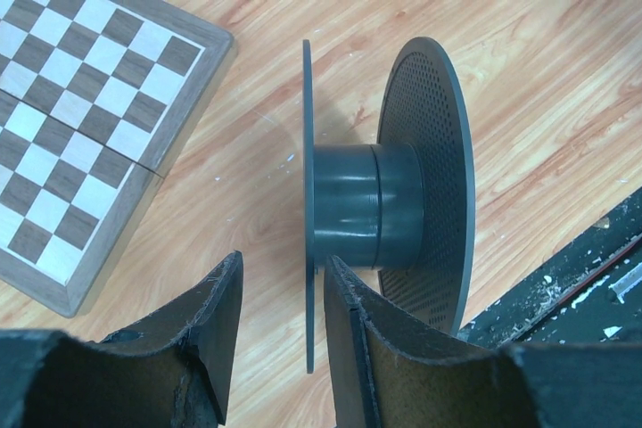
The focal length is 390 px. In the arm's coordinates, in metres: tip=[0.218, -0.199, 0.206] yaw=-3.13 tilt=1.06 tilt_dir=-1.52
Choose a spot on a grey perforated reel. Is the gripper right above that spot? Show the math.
Grey perforated reel: at (390, 187)
Where the gripper would land: (298, 274)
Error right in the picture ≈ 0.053 m
Error up in the picture ≈ 0.042 m
Picture right, in the arm's axes = (cos(yaw), sin(yaw)) = (cos(-3.13), sin(-3.13)) = (-1.000, -0.012)
Picture up, in the arm's axes = (-sin(yaw), cos(yaw)) = (0.012, -1.000)
Move = error right × picture right + error up × picture up = 0.053 × (-1.000, -0.012) + 0.042 × (0.012, -1.000) = (-0.052, -0.043) m
Goal = tip + move = (0.218, -0.199) + (-0.052, -0.043) = (0.166, -0.242) m
Distance to move = √((-0.052)² + (-0.043)²) = 0.067 m
Lined up (within 0.02 m)? 0.067 ≥ 0.02, so no
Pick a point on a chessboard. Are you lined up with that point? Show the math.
Chessboard: at (60, 88)
Where the gripper would land: (298, 274)
Error right in the picture ≈ -0.214 m
Error up in the picture ≈ 0.163 m
Picture right, in the arm's axes = (cos(yaw), sin(yaw)) = (cos(-3.13), sin(-3.13)) = (-1.000, -0.012)
Picture up, in the arm's axes = (-sin(yaw), cos(yaw)) = (0.012, -1.000)
Move = error right × picture right + error up × picture up = -0.214 × (-1.000, -0.012) + 0.163 × (0.012, -1.000) = (0.216, -0.160) m
Goal = tip + move = (0.218, -0.199) + (0.216, -0.160) = (0.434, -0.359) m
Distance to move = √(0.216² + (-0.160)²) = 0.269 m
Lined up (within 0.02 m)? 0.269 ≥ 0.02, so no
